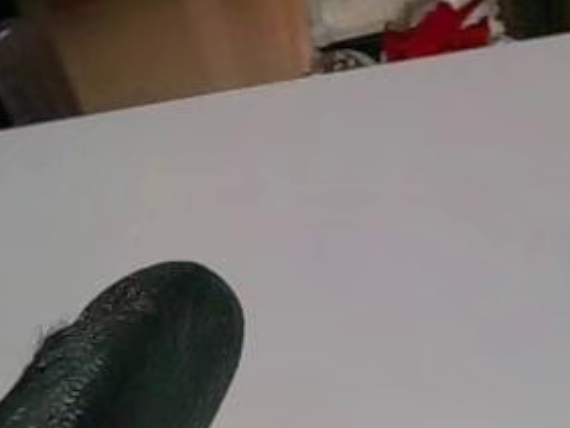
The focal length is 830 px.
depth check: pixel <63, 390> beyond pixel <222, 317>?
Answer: No
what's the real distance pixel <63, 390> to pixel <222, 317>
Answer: Looks like 2.8 cm.
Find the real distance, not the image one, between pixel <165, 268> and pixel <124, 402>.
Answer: About 2.4 cm.
